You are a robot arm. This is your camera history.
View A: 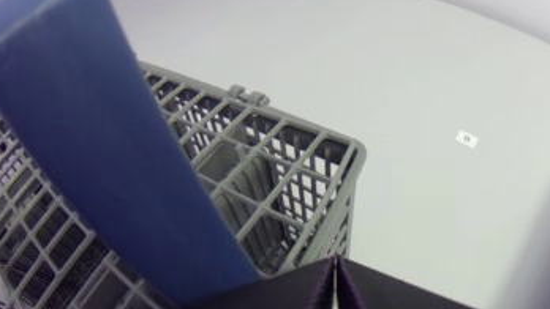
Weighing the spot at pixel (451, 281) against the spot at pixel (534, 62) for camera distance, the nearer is the spot at pixel (451, 281).
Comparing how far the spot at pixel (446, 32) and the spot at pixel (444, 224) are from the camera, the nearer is the spot at pixel (444, 224).
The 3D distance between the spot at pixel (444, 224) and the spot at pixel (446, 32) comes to 28.3 cm.
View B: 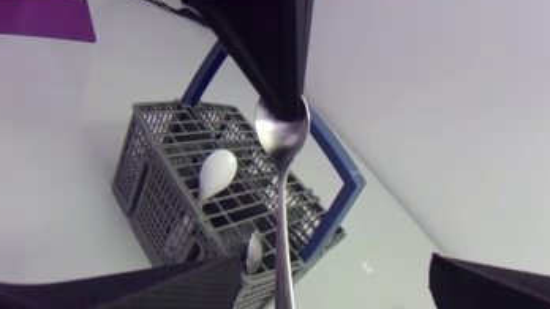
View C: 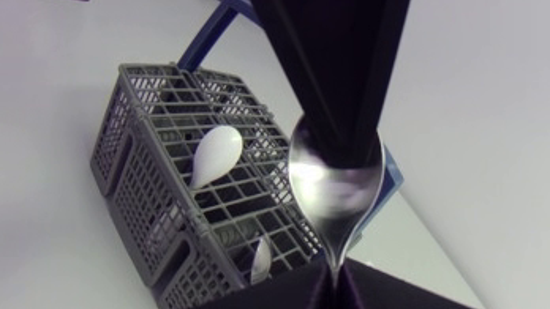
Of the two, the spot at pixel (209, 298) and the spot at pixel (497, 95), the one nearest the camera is the spot at pixel (209, 298).
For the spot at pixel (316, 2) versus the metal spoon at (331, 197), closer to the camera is the spot at pixel (316, 2).
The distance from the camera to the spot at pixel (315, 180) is 10.7 cm.
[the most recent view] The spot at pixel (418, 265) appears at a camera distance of 56.1 cm.
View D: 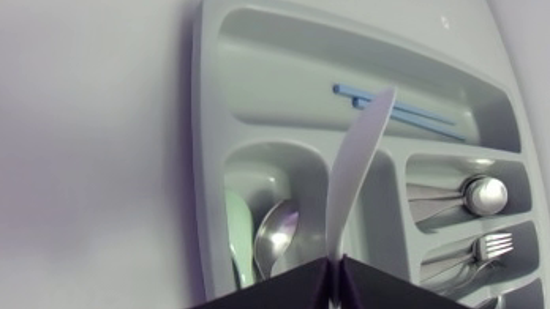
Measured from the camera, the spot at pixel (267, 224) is 18.8 cm away.
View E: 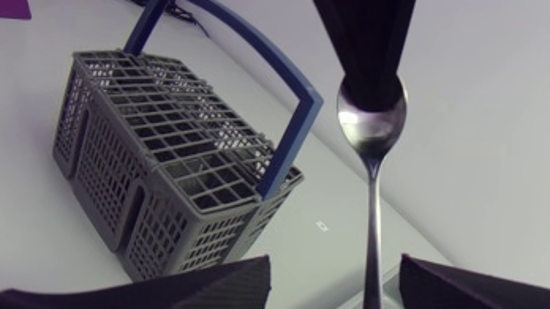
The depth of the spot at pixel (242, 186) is 27.8 cm.
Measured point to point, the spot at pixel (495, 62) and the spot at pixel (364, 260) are 46.5 cm apart.
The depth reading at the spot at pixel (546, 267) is 54.3 cm.
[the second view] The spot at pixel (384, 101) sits 81.4 cm from the camera.
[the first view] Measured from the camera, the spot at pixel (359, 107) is 31.5 cm away.
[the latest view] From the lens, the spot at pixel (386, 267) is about 51.8 cm away.
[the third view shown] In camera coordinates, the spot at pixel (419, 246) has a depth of 61.3 cm.
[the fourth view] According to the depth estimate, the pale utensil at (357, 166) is 9.7 cm from the camera.
